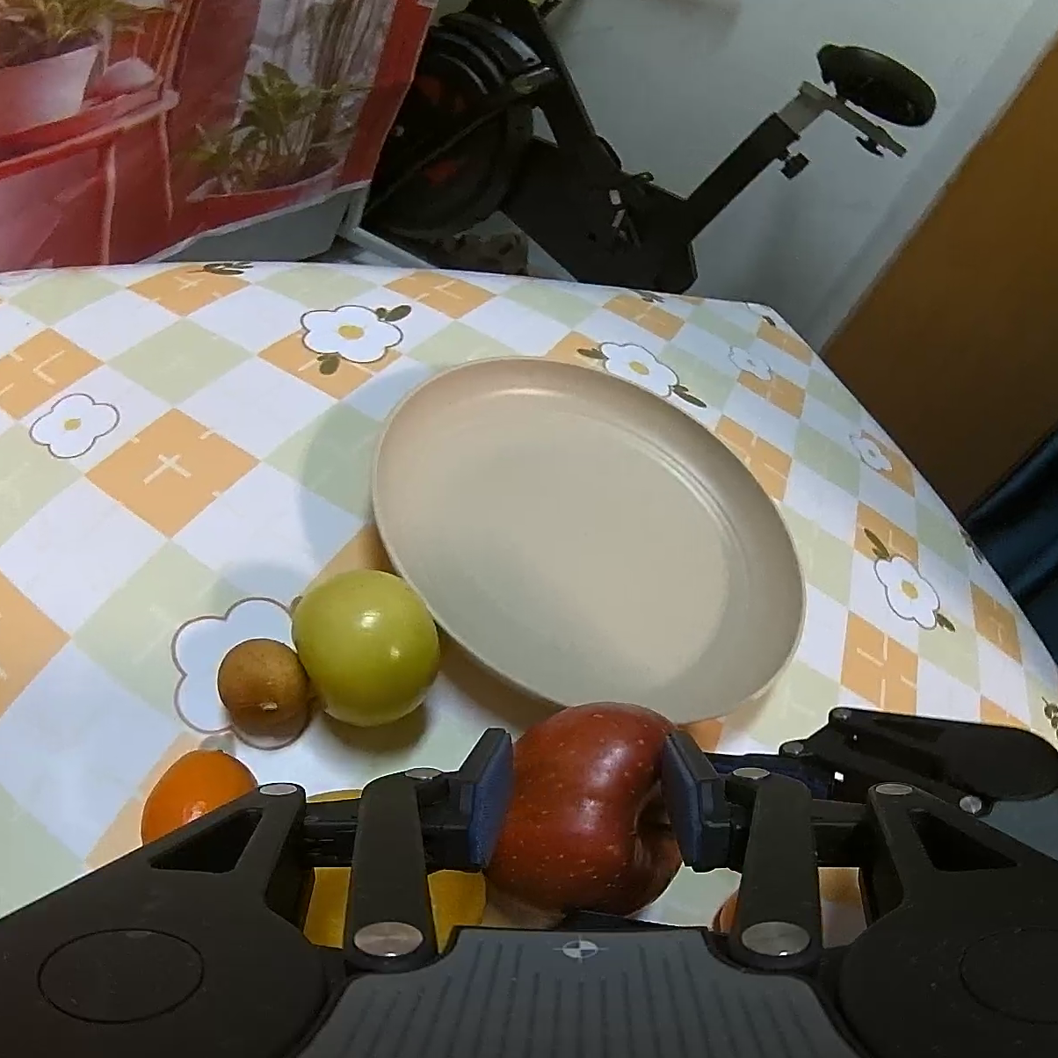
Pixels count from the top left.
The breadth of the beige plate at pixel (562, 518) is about 7 inches.
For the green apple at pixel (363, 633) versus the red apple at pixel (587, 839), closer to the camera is the red apple.
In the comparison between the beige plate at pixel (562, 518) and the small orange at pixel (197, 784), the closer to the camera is the small orange.
